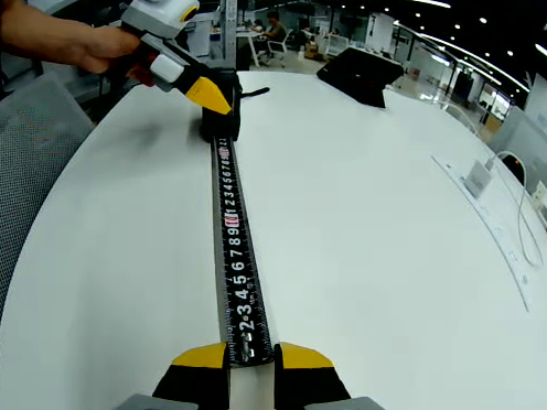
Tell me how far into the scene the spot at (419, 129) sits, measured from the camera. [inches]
roughly 17.2 inches
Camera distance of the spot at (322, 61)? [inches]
roughly 172.0 inches
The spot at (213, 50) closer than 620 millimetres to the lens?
no
